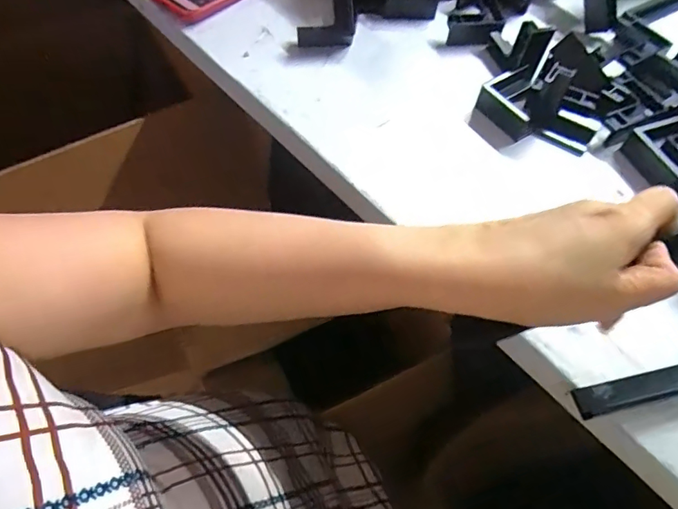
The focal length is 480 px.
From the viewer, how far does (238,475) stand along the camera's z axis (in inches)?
15.46

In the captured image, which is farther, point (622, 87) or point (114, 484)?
point (622, 87)

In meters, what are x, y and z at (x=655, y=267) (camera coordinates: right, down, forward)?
(0.160, 0.006, 0.244)

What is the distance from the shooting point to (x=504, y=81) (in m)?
0.43

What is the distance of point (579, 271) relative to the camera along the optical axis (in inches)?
9.40

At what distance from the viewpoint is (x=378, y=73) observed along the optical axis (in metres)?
0.48

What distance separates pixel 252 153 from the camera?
2.219ft

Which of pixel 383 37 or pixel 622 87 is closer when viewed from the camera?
pixel 622 87

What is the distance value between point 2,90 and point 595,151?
3.285 ft

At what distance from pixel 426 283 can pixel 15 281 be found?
20.9cm

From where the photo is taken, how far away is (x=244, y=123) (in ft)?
2.04

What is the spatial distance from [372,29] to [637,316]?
369 mm

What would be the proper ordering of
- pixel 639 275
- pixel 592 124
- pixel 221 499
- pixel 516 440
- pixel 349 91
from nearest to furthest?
pixel 639 275 → pixel 221 499 → pixel 592 124 → pixel 349 91 → pixel 516 440

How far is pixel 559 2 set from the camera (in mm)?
533

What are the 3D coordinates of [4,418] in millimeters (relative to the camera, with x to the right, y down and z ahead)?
(-145, 71, 213)

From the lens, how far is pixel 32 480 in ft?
0.71

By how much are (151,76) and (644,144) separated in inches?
33.73

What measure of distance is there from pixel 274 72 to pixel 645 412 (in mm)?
406

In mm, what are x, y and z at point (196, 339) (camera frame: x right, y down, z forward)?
(-214, 127, 730)

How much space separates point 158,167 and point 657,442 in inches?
23.93

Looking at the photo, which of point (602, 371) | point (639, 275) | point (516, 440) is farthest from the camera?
point (516, 440)

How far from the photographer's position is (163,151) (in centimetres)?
62.5
